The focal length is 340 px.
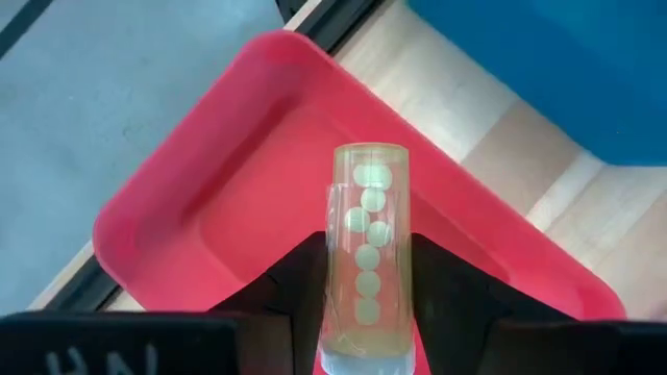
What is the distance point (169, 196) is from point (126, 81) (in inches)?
38.76

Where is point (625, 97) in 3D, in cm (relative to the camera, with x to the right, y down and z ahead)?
(13.0, -4.2, 15.0)

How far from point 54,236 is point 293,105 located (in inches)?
41.10

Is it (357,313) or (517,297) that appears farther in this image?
(357,313)

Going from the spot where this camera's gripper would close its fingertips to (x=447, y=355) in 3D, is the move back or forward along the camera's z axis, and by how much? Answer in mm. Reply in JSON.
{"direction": "back", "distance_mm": 36}

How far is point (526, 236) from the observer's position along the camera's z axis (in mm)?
155

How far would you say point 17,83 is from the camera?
0.966 m

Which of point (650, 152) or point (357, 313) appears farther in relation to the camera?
point (650, 152)

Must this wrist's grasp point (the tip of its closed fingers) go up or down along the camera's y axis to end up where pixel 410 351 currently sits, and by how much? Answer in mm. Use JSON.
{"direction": "down", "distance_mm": 26}

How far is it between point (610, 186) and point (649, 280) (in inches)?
2.11

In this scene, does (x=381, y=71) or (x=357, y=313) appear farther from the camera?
(x=381, y=71)

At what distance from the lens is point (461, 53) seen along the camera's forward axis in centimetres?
19.7

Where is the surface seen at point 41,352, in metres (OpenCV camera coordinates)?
(-0.031, 0.017, 0.036)

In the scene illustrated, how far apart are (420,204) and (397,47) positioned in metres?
0.094

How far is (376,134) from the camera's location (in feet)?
0.606

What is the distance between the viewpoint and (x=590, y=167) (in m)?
0.187

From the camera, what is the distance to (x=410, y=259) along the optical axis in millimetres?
95

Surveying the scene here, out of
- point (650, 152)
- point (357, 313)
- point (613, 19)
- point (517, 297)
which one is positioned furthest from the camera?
point (650, 152)

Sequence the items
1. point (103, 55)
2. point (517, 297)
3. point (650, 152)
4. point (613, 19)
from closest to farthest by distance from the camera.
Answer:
point (517, 297) < point (613, 19) < point (650, 152) < point (103, 55)

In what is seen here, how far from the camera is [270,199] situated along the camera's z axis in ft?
0.641

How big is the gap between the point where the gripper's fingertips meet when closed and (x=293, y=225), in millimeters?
91

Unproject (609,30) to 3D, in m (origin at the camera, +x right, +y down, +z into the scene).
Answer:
(0.105, -0.062, 0.129)

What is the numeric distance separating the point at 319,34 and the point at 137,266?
0.496 ft

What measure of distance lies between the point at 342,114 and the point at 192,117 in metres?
0.090

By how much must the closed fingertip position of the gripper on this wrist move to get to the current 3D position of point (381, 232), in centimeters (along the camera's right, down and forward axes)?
(0.3, -0.7, -1.3)

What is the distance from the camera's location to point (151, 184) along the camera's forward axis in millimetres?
135

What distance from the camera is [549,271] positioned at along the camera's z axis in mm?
161
